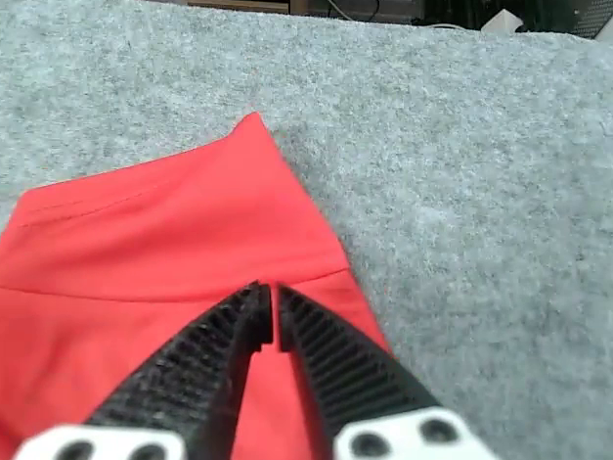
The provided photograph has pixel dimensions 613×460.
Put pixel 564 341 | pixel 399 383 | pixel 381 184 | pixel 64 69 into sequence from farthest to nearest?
1. pixel 64 69
2. pixel 381 184
3. pixel 564 341
4. pixel 399 383

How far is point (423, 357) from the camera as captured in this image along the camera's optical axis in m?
0.157

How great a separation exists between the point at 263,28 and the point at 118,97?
76mm

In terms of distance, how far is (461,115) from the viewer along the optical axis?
0.190 meters

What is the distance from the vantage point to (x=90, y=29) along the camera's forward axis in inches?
8.73

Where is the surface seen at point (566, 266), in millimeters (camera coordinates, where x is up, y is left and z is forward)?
(-13, -95, 165)

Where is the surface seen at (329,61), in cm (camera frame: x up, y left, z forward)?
(7.8, -1.1, 20.5)

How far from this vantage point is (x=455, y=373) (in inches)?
6.07

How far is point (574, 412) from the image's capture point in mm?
148

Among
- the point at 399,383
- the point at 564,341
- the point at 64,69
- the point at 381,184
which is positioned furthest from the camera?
the point at 64,69

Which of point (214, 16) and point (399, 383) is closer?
point (399, 383)

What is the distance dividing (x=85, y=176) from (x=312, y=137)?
9.9 centimetres

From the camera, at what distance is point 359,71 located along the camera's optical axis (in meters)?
0.202

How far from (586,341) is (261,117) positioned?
152 millimetres

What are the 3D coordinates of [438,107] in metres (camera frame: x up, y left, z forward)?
(0.053, -0.057, 0.192)

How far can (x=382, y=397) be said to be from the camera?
0.090m

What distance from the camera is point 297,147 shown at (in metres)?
0.190

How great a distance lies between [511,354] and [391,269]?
50 millimetres

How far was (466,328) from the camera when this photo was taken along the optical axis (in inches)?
6.28

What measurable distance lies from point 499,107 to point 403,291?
0.092 metres

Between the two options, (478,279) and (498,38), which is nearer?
(478,279)

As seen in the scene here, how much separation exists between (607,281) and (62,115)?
0.236 m

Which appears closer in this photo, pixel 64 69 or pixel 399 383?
pixel 399 383
